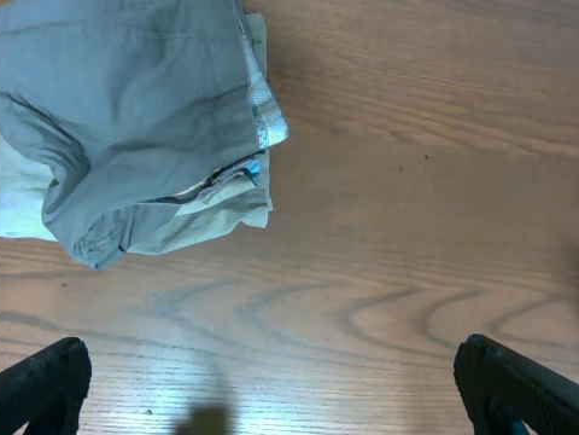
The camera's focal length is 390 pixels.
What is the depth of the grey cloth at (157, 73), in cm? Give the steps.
Physical size ≈ 24.6 cm
Opposite edges: (21, 152), (239, 27)
Size in the image = √((239 − 21)² + (152 − 27)²) = 251 px
Distance = focal length × physical size ÷ size in the image = 390 × 24.6 ÷ 251 = 38.2 cm
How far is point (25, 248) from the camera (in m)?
0.419
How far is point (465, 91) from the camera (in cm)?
51.1
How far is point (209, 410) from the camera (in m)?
0.426
